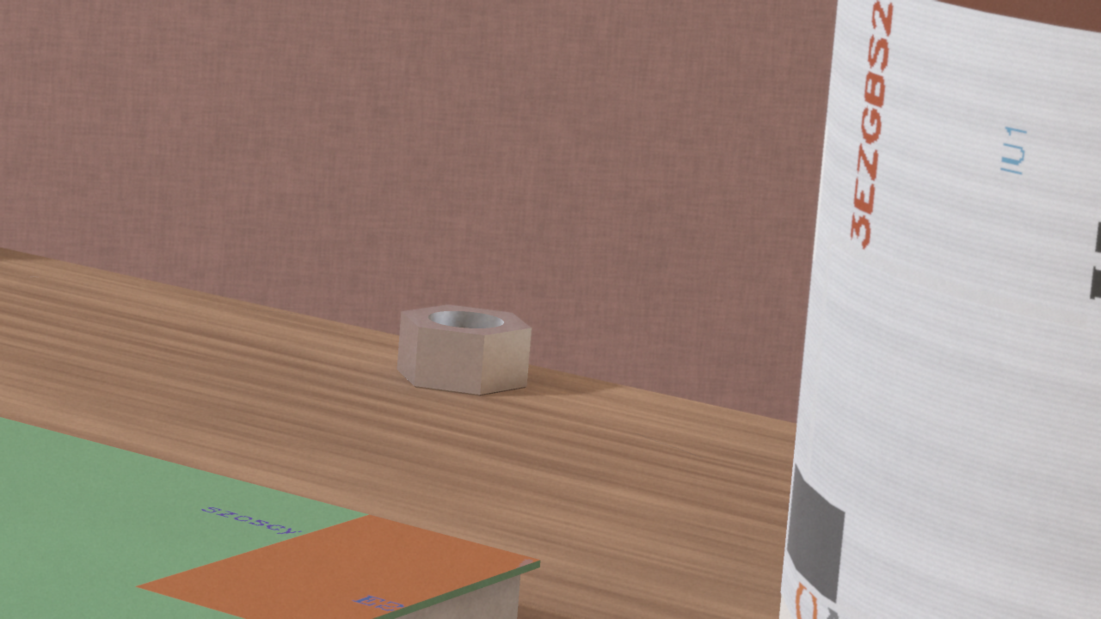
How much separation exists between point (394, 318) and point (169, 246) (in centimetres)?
18.8

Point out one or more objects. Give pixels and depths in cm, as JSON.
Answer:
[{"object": "nut", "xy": [464, 350], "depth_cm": 56.5}]

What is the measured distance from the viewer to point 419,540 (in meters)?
0.440

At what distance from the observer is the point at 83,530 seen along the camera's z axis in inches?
17.01

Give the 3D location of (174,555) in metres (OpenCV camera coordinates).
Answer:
(-0.046, 0.030, 0.425)

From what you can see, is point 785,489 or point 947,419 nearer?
point 947,419

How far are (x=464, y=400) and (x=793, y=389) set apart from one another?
7.527ft

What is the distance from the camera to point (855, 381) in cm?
30.8

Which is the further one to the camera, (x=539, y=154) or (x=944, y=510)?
(x=539, y=154)

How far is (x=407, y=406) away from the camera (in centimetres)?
55.5

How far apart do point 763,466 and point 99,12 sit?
86.61 inches

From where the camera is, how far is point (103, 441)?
51.9 cm

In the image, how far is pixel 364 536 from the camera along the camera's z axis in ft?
1.442

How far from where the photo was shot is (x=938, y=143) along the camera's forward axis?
0.970ft

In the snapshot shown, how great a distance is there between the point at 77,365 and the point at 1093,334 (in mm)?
304

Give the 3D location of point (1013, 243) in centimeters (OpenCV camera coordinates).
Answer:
(3.9, -0.5, 29.0)

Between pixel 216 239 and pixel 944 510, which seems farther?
pixel 216 239

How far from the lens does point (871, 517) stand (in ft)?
1.003
